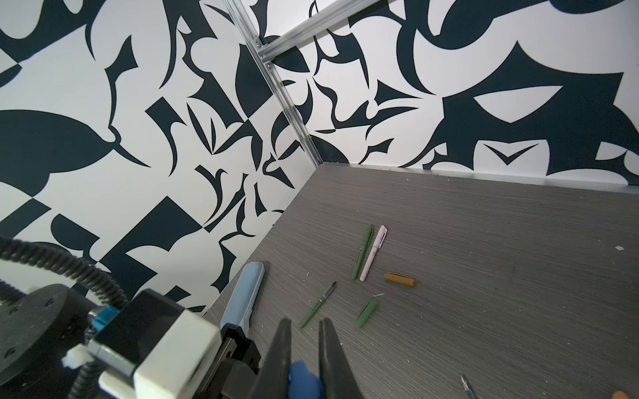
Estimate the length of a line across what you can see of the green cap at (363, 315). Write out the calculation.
Real size ≈ 5.8 cm
Edges: (357, 325), (375, 300)
Apparent size = √((375 − 357)² + (325 − 300)²) = 31 px
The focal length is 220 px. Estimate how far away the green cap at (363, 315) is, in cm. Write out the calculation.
Depth = focal length × real size ÷ apparent size = 220 × 5.8 ÷ 31 = 41.2 cm
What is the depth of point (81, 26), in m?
0.46
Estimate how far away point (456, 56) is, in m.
0.42
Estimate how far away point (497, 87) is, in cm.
41.2
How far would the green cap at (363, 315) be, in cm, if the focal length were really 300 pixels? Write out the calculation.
Depth = focal length × real size ÷ apparent size = 300 × 5.8 ÷ 31 = 56.1 cm
